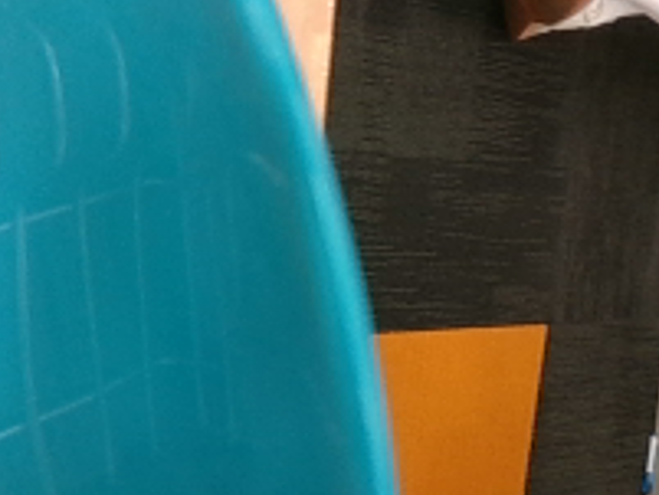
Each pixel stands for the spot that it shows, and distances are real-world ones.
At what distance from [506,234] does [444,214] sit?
0.137 meters

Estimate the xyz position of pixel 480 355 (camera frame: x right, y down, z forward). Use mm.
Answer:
(235, 169, 1570)

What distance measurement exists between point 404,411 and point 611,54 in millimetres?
656

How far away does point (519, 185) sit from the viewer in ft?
5.088

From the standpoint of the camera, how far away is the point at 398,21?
4.428ft

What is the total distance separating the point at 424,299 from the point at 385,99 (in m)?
0.307

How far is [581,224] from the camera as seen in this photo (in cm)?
165.6

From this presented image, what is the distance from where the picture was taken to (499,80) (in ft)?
4.866

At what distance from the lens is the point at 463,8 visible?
4.640ft

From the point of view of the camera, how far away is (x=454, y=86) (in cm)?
143.2

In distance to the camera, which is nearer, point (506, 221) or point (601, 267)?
point (506, 221)

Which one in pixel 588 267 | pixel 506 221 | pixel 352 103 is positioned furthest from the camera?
pixel 588 267

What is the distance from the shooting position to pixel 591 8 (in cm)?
134.3

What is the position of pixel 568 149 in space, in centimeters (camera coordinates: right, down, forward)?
(37.8, -15.5, 160.1)

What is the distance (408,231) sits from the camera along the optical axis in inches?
56.48

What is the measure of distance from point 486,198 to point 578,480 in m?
0.591

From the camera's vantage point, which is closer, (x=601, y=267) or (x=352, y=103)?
(x=352, y=103)

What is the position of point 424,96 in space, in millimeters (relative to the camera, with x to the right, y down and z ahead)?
(132, -210, 1402)

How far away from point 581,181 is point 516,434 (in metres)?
0.426

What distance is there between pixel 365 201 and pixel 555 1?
353 millimetres

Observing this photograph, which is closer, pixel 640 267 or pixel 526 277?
pixel 526 277

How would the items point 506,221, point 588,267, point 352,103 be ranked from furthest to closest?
point 588,267, point 506,221, point 352,103

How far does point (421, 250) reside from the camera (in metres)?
1.457
